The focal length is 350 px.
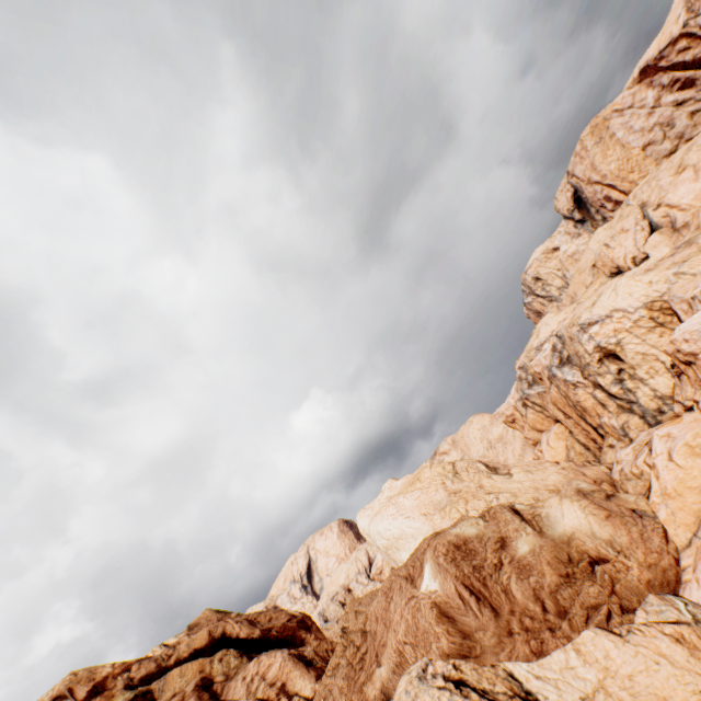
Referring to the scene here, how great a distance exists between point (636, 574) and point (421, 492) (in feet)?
55.8

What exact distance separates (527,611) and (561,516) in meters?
7.04

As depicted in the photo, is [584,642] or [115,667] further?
[115,667]

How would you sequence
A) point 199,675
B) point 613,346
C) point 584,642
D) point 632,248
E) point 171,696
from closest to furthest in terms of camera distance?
1. point 584,642
2. point 171,696
3. point 199,675
4. point 613,346
5. point 632,248

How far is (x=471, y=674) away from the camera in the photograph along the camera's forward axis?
17.5 meters

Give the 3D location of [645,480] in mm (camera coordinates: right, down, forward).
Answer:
(22002, 9674, 26125)

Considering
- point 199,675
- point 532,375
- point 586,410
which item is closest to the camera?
point 199,675

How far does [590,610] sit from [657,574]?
5.33 m

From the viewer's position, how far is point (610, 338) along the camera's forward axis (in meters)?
34.9

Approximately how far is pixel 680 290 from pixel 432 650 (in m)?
33.9

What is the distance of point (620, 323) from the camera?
34.3 metres

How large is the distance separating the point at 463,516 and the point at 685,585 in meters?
12.5

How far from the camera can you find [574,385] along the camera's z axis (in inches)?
1559

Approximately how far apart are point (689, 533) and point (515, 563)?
11.3 meters

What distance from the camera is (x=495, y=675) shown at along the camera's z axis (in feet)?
57.9

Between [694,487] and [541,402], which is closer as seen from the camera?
[694,487]

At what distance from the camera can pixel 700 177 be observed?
38.5m

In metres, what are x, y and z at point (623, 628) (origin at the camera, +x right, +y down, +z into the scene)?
(14.27, 14.49, 18.30)

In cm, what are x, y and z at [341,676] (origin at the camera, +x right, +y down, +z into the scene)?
(-60, 2105, 2264)

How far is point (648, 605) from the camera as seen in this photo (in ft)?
63.5

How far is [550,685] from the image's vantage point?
1691 centimetres

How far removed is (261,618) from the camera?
37562mm

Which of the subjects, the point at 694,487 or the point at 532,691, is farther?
the point at 694,487
